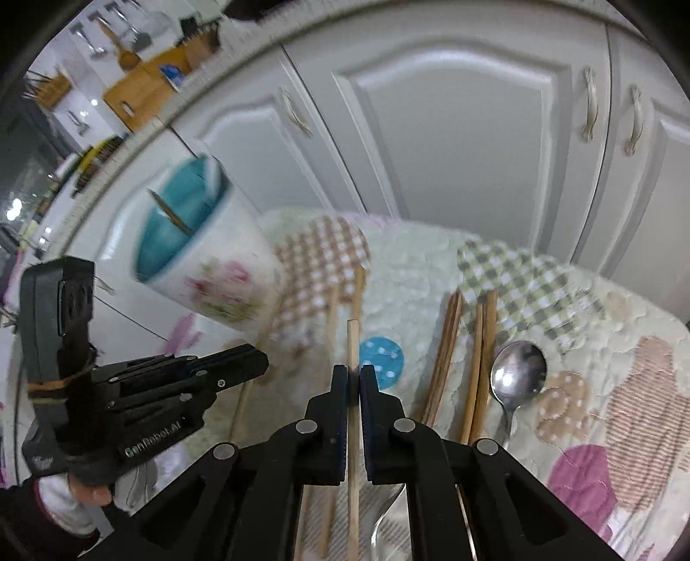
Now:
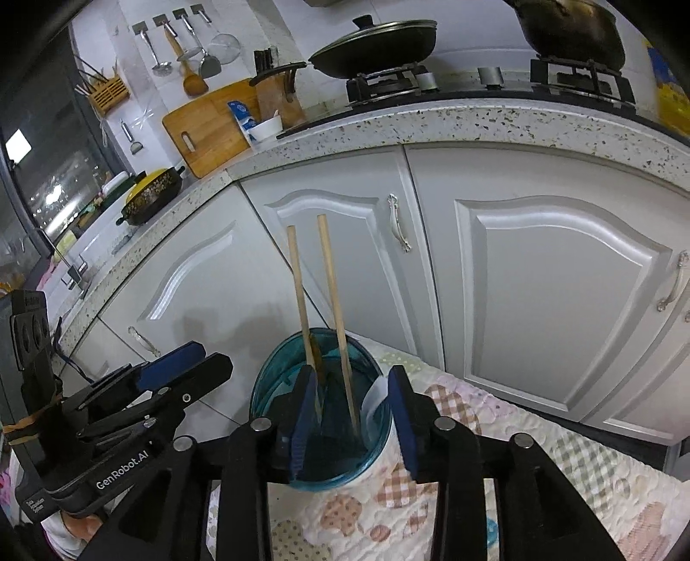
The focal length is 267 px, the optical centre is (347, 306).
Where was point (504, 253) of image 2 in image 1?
[391, 109]
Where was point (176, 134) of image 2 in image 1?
[116, 105]
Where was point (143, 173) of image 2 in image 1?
[90, 147]
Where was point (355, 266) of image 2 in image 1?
[276, 170]
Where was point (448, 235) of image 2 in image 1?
[338, 109]
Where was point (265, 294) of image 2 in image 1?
hidden
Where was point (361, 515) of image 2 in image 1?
hidden
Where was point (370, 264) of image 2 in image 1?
[286, 162]
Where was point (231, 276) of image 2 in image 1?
hidden
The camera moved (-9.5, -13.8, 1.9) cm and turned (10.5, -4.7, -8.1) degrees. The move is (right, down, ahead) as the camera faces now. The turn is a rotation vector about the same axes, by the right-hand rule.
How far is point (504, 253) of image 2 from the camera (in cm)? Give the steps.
Match in image 1: (391, 109)
Lens distortion: too large to triangulate
Depth ≈ 32.5 cm
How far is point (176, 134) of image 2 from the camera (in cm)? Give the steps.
Match in image 1: (116, 105)
Lens distortion: too large to triangulate
Depth ≈ 58.7 cm
